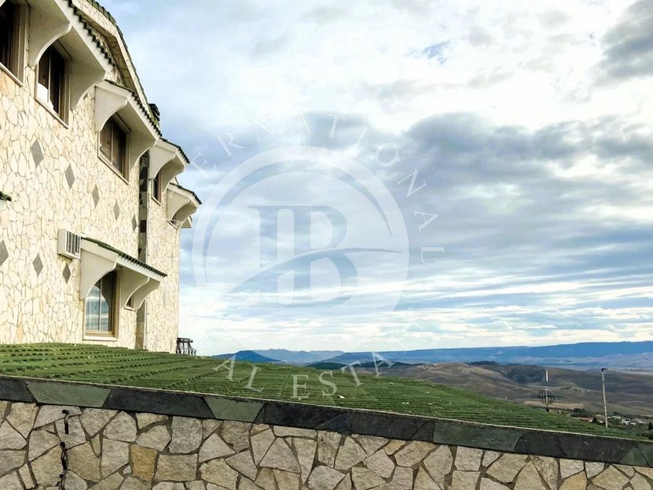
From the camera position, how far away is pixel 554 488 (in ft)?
19.7

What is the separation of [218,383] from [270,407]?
6.80ft

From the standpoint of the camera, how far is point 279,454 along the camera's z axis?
5.89 m

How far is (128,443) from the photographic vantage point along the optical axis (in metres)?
5.81

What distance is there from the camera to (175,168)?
21.8m

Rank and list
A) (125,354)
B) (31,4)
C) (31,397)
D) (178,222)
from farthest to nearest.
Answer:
(178,222), (125,354), (31,4), (31,397)

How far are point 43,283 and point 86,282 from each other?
2.05m

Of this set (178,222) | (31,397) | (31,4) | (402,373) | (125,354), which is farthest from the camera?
(402,373)

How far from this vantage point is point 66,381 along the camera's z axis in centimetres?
581

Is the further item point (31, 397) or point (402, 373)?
point (402, 373)

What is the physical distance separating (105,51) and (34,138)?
9.68 ft

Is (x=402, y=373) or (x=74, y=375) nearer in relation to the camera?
(x=74, y=375)

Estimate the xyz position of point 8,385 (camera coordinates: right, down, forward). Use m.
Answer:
(-2.85, 1.25, 5.73)

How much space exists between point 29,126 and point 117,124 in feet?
19.2

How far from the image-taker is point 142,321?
1929cm

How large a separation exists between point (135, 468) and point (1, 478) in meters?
1.18

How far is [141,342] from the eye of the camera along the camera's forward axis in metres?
19.1

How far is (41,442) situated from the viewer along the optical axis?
226 inches

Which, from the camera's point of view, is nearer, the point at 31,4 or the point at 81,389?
the point at 81,389

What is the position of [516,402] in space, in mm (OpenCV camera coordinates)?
(3648, 3029, 12624)

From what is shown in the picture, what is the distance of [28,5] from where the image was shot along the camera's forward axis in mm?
10666

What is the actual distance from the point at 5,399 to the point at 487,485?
4421 millimetres

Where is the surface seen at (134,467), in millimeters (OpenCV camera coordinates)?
(-1733, 2007, 5792)
